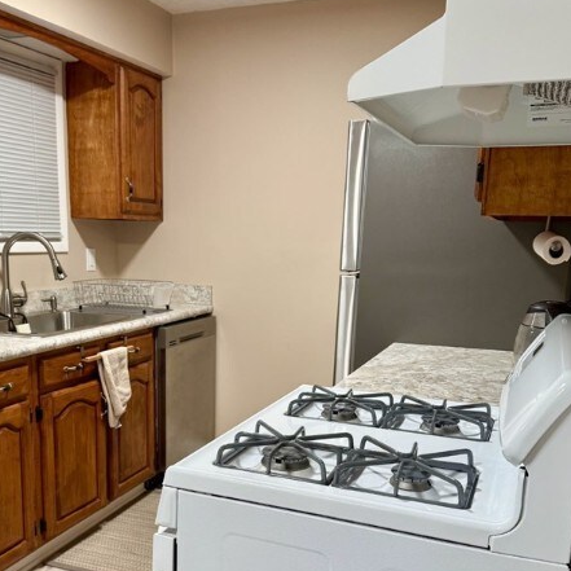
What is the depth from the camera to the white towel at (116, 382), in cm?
310.7
